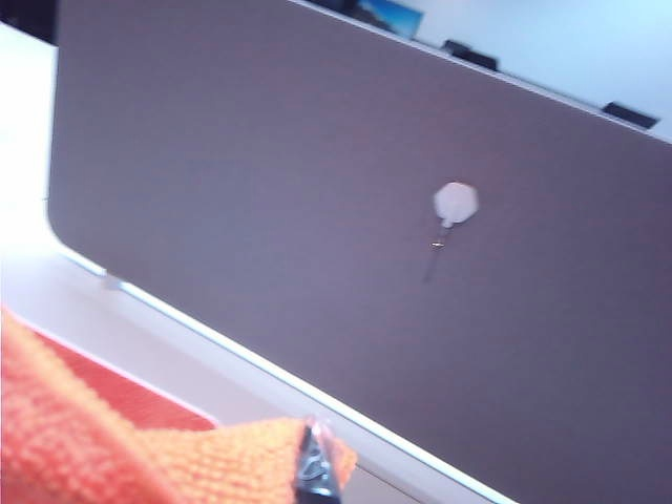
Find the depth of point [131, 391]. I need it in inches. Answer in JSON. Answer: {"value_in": 6.3}
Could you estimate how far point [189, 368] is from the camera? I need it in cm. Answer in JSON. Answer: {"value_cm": 48.2}
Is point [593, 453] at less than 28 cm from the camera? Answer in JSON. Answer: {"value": false}
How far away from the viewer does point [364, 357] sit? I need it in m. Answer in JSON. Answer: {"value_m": 0.447}
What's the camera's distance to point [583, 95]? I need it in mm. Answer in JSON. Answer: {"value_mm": 2897}
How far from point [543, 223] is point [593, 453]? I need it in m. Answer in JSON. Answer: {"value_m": 0.200}
